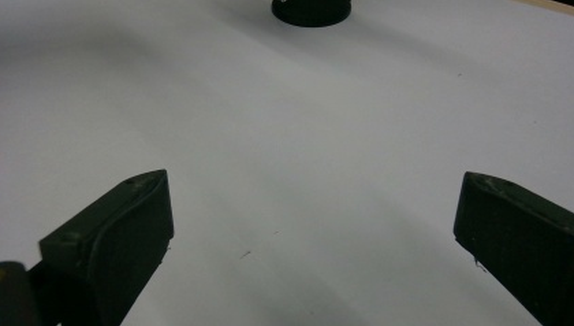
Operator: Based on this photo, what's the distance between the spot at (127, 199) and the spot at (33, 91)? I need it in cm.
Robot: 24.0 centimetres
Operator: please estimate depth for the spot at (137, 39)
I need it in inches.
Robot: 10.9 inches
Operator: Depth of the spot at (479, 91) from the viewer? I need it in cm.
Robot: 22.6 centimetres
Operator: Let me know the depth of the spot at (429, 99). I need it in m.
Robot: 0.220 metres
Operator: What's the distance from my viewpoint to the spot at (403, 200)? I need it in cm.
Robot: 16.8 centimetres
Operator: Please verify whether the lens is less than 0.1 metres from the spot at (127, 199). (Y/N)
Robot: Y
